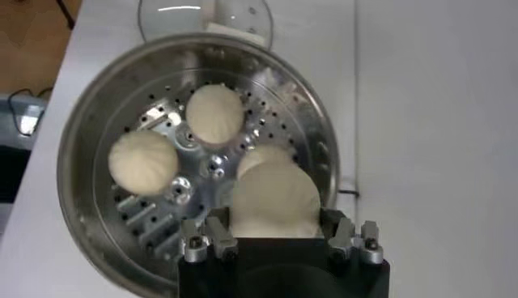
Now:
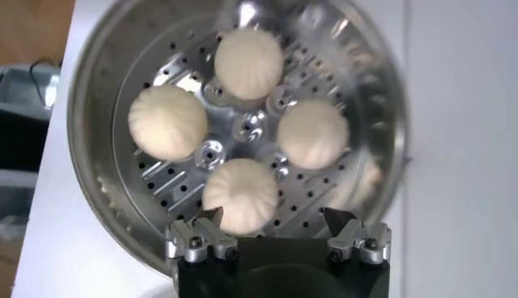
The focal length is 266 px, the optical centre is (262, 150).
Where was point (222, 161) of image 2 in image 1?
[189, 196]
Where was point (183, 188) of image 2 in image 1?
[153, 219]
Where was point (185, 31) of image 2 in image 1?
[164, 84]
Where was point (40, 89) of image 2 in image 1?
[16, 117]
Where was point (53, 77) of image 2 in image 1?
[31, 107]
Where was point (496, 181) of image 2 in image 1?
[435, 215]
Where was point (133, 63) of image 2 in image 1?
[117, 110]
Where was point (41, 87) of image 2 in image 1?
[18, 116]
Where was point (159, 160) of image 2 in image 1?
[133, 194]
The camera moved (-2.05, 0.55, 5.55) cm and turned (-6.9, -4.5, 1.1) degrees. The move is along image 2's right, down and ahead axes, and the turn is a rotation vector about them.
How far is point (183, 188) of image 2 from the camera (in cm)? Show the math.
In image 1: (153, 219)
Lens distortion: small
Corrected for the turn = (153, 219) rotated by (6.9, 4.5, -1.1) degrees = (180, 186)
Parallax in x = 180 − 183 = -3 px, too small to triangulate
Depth ≈ 28.8 cm
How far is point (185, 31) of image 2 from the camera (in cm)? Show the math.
In image 1: (164, 84)
Lens distortion: small
Corrected for the turn = (164, 84) rotated by (6.9, 4.5, -1.1) degrees = (182, 53)
Parallax in y = 53 − 31 = 22 px
Pixels from centre = 53 − 150 = -97 px
Depth = (focal length × move down − pixels from centre × move ahead) ÷ parallax = (266 × 0.55 − (-97) × 5.55) ÷ 22 = (146.3 − (-538.35)) ÷ 22 = 684.65 ÷ 22 = 31.1 cm
